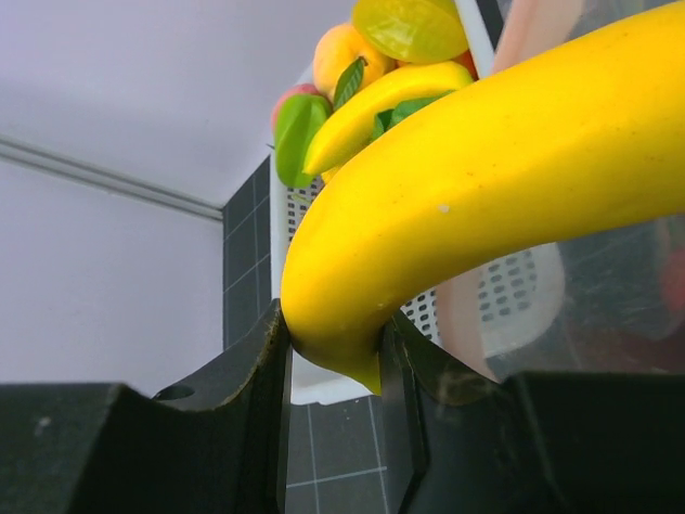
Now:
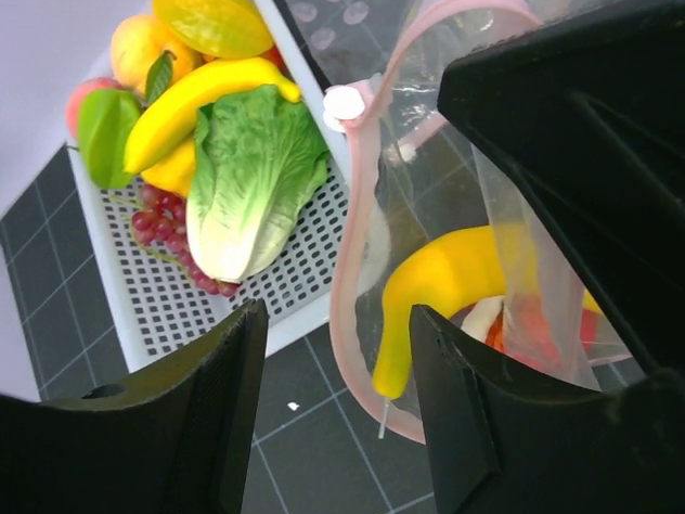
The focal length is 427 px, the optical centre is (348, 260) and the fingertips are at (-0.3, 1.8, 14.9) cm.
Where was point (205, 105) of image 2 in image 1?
[384, 111]
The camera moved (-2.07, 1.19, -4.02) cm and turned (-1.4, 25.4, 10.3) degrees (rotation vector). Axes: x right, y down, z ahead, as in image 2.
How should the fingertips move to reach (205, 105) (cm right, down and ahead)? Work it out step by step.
Match in image 1: (384, 111)
Lens distortion: small
Corrected for the turn = (384, 111) rotated by (1.4, -25.4, -10.3) degrees = (156, 100)
Disparity in x = 156 - 205 = -49 px
Pixels from centre = 156 - 348 = -192 px
Depth = (focal length * move right - pixels from centre * move ahead) / disparity = (427 * (-2.07) - (-192) * (-4.02)) / (-49) = (-883.89 - 771.84) / (-49) = -1655.73 / (-49) = 33.8 cm
Right of the camera = (x - centre x) * depth / focal length = (205 - 348) * 33.8 / 427 = -11.3 cm
Down from the camera = (y - centre y) * depth / focal length = (105 - 260) * 33.8 / 427 = -12.3 cm
Offset = (right, down, depth) - fingertips = (-11.3, -12.3, 33.8) - (-0.3, 1.8, 14.9) = (-11.0, -14.1, 18.9) cm
Between the fingers? no
